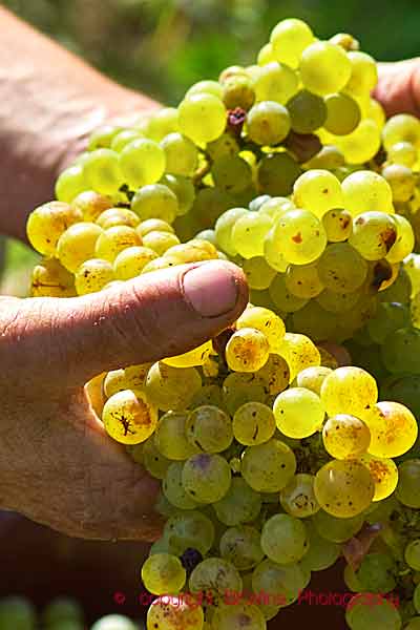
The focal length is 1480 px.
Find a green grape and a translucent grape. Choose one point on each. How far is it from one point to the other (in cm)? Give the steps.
Green grape: pixel (343, 488), depth ≈ 37.7 cm
Translucent grape: pixel (269, 466), depth ≈ 38.7 cm
Gap in the image plane ≈ 1.9 cm
Depth gap = 38.7 − 37.7 = 1.0 cm
Distance = √(gap in the image plane² + depth gap²) = √(1.9² + 1.0²) = 2.1 cm
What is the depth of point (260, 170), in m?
0.482
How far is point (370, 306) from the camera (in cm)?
44.4
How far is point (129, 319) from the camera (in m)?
0.384
